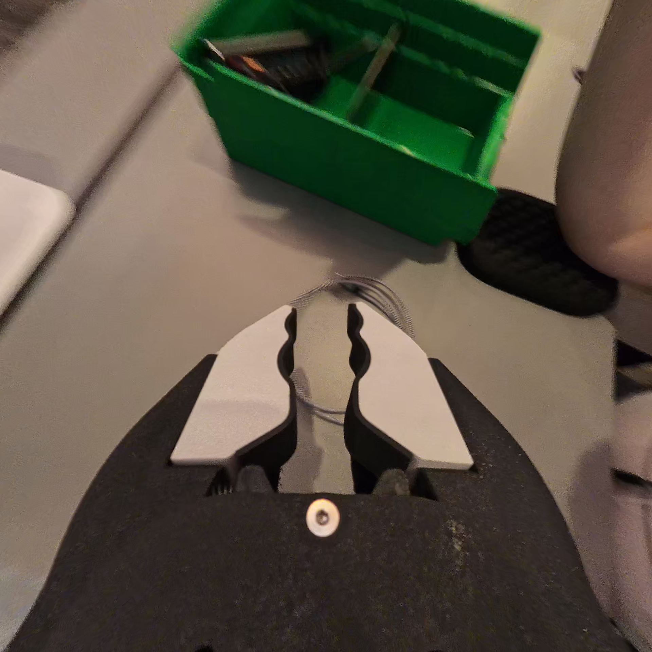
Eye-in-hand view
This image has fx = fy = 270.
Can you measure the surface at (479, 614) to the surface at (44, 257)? I'd say 390 mm.
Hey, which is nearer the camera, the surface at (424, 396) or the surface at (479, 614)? It looks like the surface at (479, 614) is nearer.
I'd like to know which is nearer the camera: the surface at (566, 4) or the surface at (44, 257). I'd say the surface at (44, 257).
